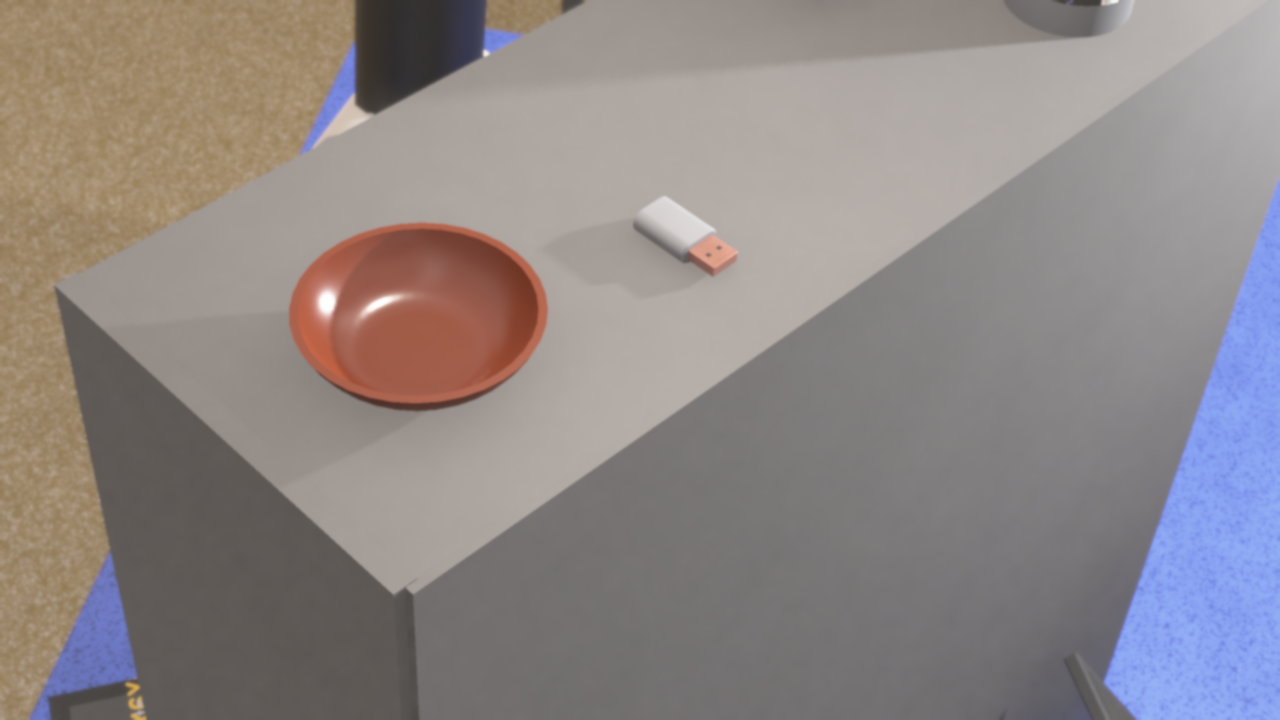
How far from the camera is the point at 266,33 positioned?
3206 millimetres

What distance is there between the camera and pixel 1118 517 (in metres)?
1.092

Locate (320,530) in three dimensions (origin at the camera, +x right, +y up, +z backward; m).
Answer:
(-0.096, -0.051, -0.631)

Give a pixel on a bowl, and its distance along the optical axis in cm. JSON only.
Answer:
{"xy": [418, 315], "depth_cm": 69.0}

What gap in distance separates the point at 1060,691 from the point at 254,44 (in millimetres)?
2252

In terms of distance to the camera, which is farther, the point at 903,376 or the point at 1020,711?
the point at 1020,711

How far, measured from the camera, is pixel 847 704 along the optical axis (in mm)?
946

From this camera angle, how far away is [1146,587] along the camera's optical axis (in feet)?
4.484

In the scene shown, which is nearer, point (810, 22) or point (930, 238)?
point (930, 238)

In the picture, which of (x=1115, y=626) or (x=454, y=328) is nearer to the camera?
(x=454, y=328)

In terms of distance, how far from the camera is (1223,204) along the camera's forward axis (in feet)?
3.086

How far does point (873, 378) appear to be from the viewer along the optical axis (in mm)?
768

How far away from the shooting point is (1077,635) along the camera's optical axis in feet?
3.806

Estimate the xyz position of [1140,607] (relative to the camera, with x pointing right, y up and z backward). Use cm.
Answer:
(32.3, -16.0, -135.5)

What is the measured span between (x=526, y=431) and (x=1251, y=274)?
105.0cm

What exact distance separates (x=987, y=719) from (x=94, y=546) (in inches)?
63.26

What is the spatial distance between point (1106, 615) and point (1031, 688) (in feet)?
0.218

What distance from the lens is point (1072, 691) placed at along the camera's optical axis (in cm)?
121.9
